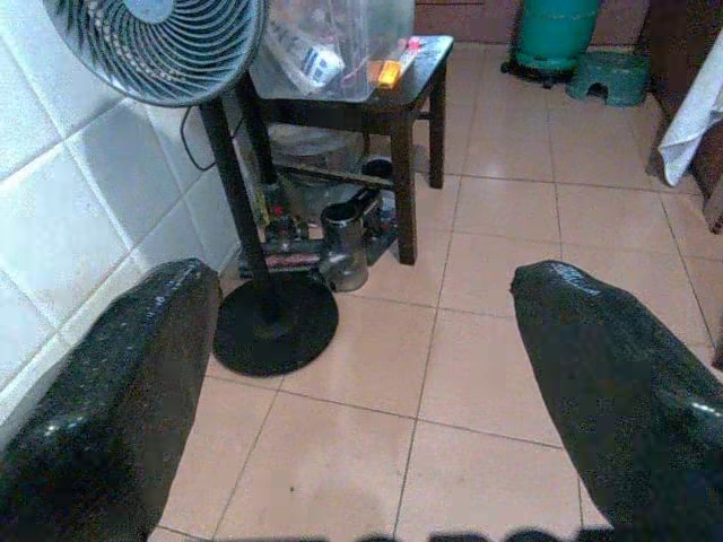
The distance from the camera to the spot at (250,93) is 35 inches.
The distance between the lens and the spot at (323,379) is 36 inches.
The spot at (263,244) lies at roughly 45 inches from the camera.
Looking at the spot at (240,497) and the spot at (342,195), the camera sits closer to the spot at (240,497).
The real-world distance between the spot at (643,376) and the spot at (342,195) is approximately 42 inches.
